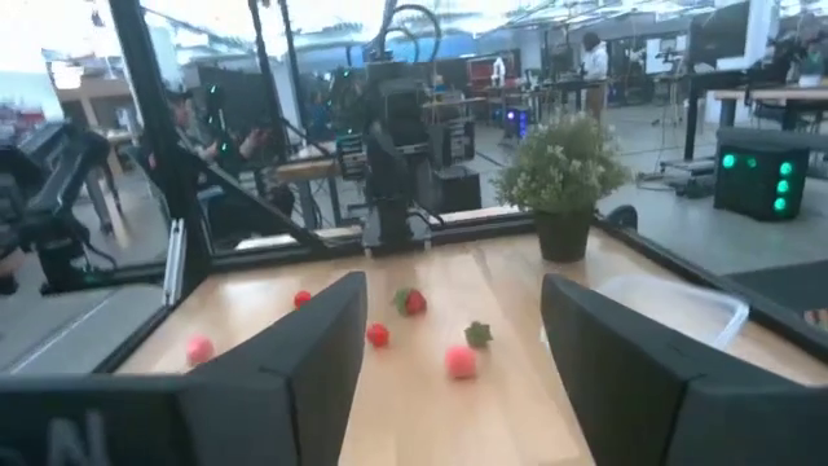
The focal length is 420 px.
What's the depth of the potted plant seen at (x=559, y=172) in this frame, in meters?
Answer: 0.552 meters
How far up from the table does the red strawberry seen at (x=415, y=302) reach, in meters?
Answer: 0.022 meters
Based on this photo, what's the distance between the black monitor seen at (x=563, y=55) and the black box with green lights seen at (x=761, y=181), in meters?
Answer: 1.969 meters
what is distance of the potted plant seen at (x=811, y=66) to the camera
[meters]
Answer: 2.984 meters
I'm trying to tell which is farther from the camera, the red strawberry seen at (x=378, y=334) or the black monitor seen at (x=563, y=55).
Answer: The black monitor
